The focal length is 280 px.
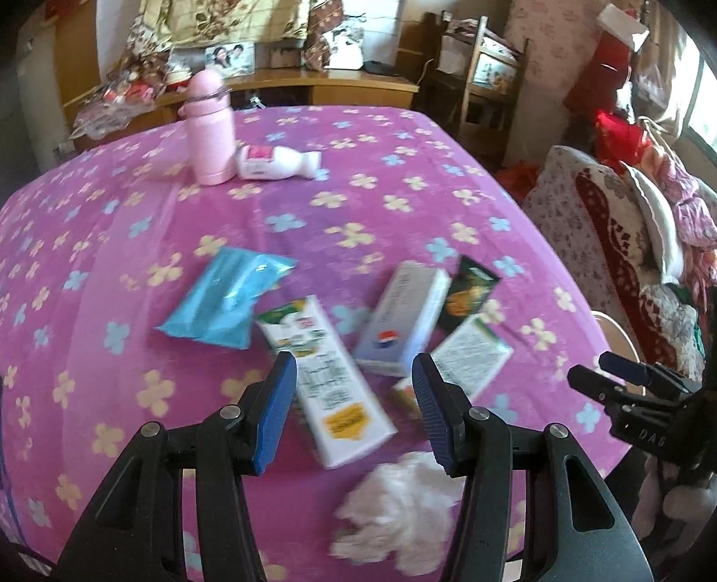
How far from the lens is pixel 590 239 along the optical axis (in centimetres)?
66.3

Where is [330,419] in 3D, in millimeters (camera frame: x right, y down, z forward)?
(-17, 78, 158)

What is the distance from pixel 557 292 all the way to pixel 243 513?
399 millimetres

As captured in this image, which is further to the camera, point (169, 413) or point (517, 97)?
point (517, 97)

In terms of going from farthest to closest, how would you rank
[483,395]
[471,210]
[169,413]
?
[471,210]
[483,395]
[169,413]

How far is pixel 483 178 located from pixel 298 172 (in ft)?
1.114

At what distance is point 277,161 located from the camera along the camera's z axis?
0.334 m

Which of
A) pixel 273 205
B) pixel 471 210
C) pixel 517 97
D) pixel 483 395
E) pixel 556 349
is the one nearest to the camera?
pixel 483 395

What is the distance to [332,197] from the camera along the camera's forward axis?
1.164 ft

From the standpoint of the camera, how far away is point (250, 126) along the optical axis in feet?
1.601

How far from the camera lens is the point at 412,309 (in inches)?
8.81

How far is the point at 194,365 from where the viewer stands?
0.200m

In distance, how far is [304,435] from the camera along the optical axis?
0.599 feet

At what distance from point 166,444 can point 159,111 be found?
1.442 m

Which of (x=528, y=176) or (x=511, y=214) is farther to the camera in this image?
(x=528, y=176)

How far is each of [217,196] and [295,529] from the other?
0.380m

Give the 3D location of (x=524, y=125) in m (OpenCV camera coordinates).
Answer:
(0.956, -0.955, 1.207)

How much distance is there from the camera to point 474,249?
1.084 ft

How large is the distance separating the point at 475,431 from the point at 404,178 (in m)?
0.405

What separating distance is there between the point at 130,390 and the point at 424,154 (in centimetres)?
56.4

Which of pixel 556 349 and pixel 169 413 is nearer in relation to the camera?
pixel 169 413

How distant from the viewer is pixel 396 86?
113.3 cm

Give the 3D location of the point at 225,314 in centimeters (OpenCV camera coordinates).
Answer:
(-10.4, 1.8, 20.2)
